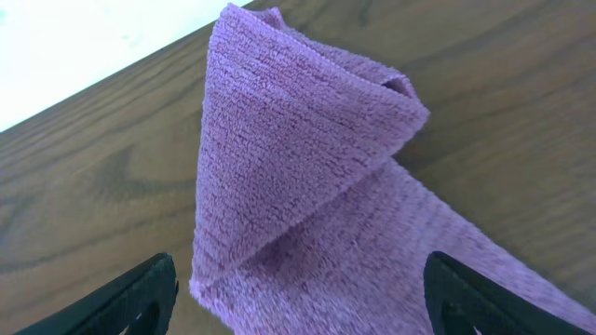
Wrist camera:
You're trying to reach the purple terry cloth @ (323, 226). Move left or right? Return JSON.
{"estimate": "right"}
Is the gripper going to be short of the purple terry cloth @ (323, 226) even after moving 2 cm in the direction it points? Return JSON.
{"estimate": true}
